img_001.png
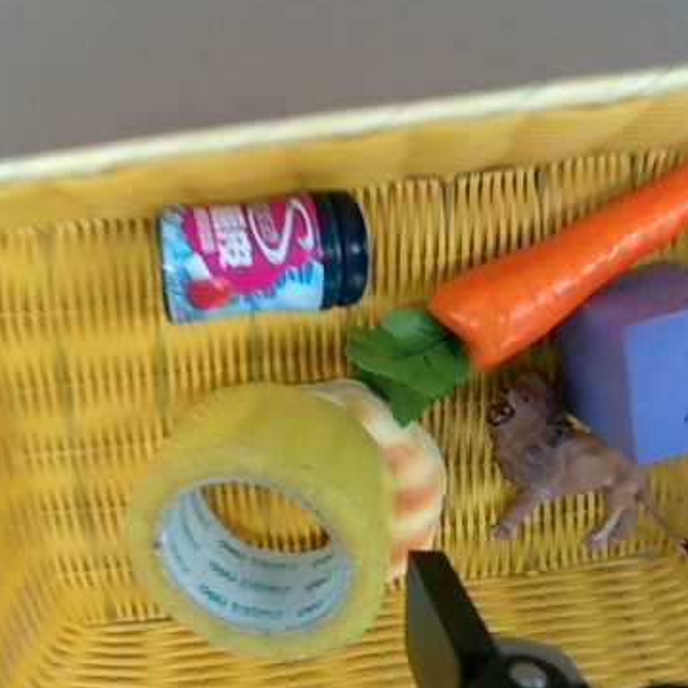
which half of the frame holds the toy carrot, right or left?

right

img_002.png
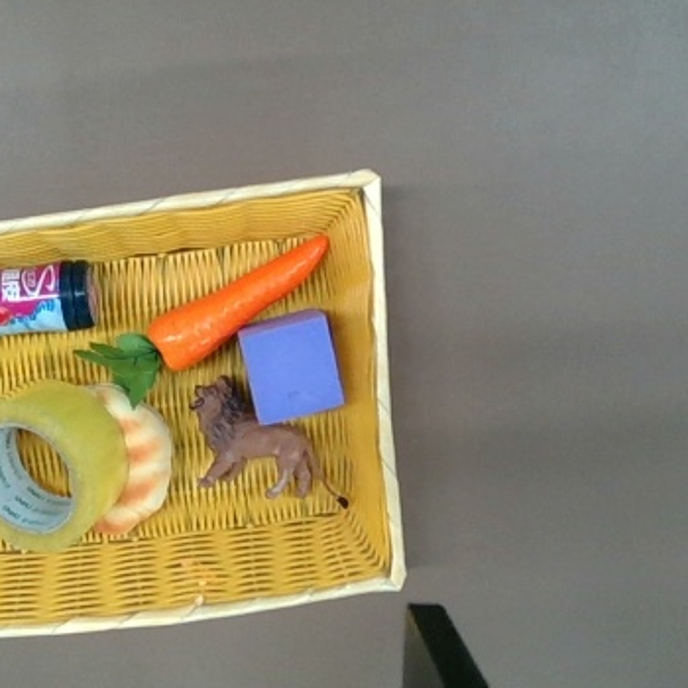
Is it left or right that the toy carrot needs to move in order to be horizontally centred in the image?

right

